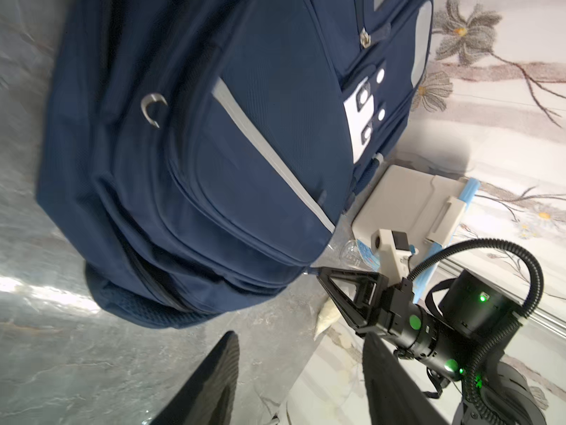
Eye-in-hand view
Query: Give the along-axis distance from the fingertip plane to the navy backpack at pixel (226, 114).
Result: 8.5 centimetres.
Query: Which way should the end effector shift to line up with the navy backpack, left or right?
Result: Left.
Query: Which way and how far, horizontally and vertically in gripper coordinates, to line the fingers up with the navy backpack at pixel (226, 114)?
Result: Left by 4.0 centimetres / up by 7.2 centimetres.
